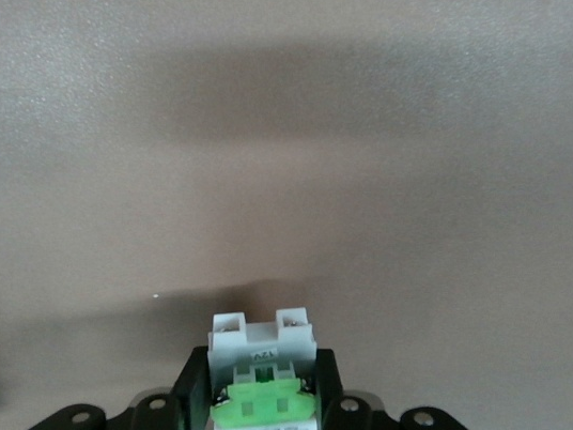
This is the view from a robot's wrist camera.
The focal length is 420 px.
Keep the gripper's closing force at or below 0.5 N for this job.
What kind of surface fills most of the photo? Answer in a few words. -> A smooth, greyish-beige surface
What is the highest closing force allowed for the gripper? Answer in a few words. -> 0.5 N at most
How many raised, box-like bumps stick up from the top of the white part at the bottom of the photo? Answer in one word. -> Two
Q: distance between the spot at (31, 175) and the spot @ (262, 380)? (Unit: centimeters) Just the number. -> 10.8
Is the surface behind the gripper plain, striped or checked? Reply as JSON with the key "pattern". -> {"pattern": "plain"}
